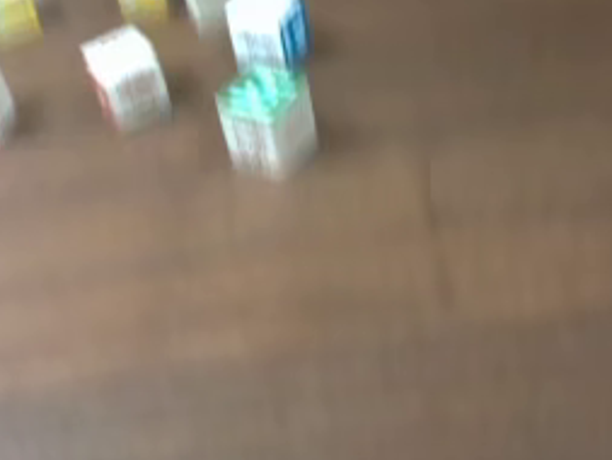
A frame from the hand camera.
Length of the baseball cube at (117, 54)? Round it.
5 cm
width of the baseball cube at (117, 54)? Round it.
3 cm
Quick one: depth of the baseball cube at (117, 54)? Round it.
39 cm
